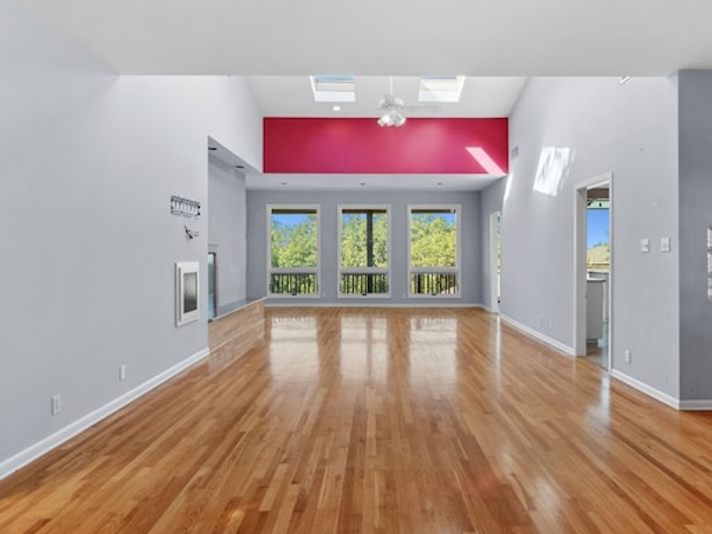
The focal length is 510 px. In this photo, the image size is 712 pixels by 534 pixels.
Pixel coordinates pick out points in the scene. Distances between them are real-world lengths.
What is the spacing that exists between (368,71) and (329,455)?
9.68 ft

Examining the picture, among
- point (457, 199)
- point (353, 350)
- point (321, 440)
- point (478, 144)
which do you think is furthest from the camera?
point (457, 199)

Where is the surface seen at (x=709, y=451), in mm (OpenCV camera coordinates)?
(2266, 1182, 3140)

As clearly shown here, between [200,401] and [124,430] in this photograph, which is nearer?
[124,430]

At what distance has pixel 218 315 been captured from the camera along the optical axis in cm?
727

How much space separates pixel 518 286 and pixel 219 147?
211 inches

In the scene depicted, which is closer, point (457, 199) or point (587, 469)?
point (587, 469)

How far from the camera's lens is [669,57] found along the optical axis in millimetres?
3713

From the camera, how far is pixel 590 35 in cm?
334

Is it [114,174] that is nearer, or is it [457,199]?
[114,174]

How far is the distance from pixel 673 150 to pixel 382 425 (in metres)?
3.27

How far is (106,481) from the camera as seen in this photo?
2.92m

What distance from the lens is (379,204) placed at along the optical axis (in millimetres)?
11993

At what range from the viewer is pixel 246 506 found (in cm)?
258

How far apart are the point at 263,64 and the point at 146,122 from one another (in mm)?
1446

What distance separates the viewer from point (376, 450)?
3.27 meters

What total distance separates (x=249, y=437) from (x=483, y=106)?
24.8ft

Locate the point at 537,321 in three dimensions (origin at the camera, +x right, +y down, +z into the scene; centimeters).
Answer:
(279, 83, 765)

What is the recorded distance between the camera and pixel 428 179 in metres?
10.1

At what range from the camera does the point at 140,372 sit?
474 centimetres

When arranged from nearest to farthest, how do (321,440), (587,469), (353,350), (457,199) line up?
(587,469) < (321,440) < (353,350) < (457,199)

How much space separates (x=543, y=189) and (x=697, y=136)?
3.31m

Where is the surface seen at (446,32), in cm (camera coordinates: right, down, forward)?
(61, -158, 336)
